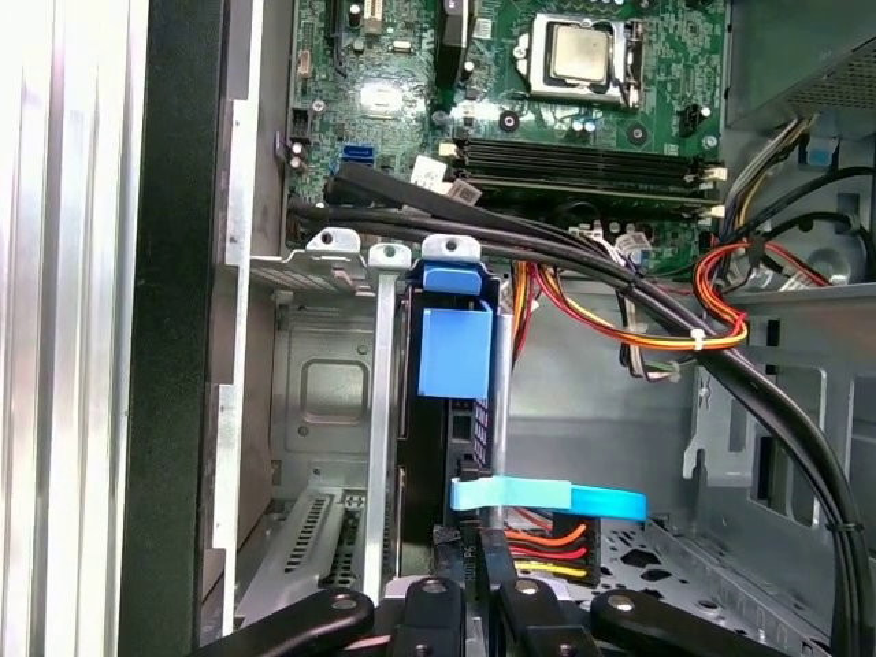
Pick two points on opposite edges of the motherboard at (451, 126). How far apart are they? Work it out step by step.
Physical span ≈ 24.4 cm
Edge pixels: (290, 122), (721, 135)
Span in the image = √((721 - 290)² + (135 - 122)²) = 431 px
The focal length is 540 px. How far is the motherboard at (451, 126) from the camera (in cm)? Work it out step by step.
Depth = focal length · physical span / span in the image = 540 · 24.4 / 431 = 30.6 cm
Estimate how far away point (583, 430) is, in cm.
32.3
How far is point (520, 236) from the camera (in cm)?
23.4
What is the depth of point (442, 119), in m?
0.296
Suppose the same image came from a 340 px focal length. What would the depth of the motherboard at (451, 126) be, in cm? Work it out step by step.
Depth = focal length · physical span / span in the image = 340 · 24.4 / 431 = 19.2 cm
